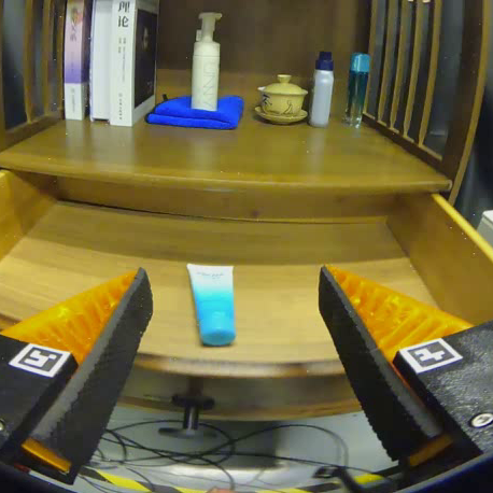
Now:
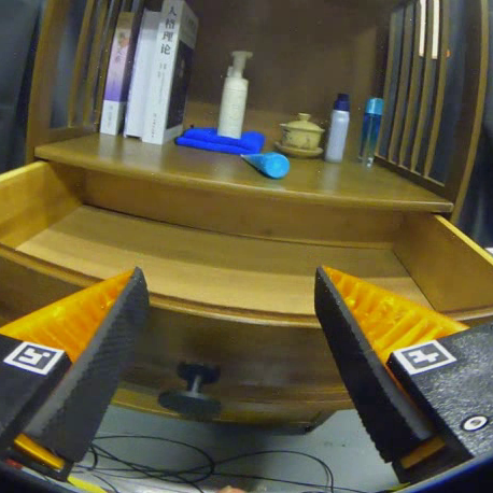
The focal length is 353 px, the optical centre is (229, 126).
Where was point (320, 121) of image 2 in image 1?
[301, 80]
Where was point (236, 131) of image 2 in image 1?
[211, 101]
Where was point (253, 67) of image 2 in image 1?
[224, 26]
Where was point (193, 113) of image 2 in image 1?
[164, 81]
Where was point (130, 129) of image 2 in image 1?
[97, 112]
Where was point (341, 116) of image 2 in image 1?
[325, 77]
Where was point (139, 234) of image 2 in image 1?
[121, 230]
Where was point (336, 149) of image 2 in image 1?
[321, 112]
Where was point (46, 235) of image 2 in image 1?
[24, 245]
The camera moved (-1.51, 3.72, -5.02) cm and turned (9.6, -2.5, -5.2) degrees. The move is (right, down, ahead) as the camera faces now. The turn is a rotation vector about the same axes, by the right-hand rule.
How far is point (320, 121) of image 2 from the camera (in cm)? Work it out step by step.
In image 1: (301, 80)
Lens distortion: too large to triangulate
Depth ≈ 69.6 cm
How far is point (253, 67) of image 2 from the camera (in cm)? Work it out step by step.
In image 1: (224, 26)
Lens distortion: too large to triangulate
Depth ≈ 69.2 cm
